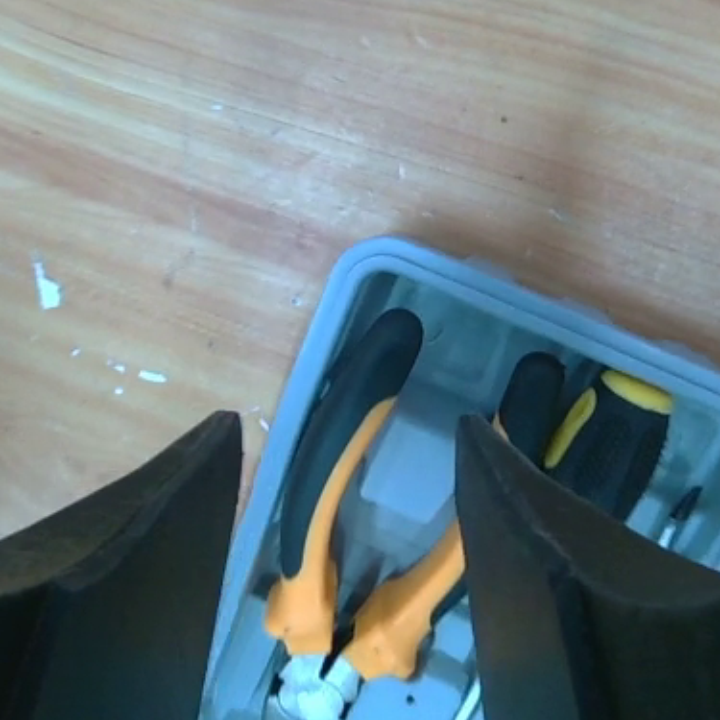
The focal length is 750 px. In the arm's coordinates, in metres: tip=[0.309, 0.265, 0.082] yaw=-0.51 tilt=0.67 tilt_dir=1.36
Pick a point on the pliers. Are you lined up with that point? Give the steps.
Pliers: at (331, 665)
Going straight down, the gripper lands at: (378, 391)
Offset right in the image ≈ -0.019 m
Offset up in the image ≈ -0.092 m
Image right, in the arm's axes = (cos(yaw), sin(yaw)) = (cos(-0.51), sin(-0.51)) = (0.873, -0.488)
Image up, in the arm's axes = (-sin(yaw), cos(yaw)) = (0.488, 0.873)
Move = offset right · image right + offset up · image up = -0.019 · (0.873, -0.488) + (-0.092) · (0.488, 0.873) = (-0.061, -0.071) m
Goal = tip + move = (0.309, 0.265) + (-0.061, -0.071) = (0.248, 0.194) m
Distance to move = √((-0.061)² + (-0.071)²) = 0.094 m
Lined up (within 0.02 m)? 0.094 ≥ 0.02, so no
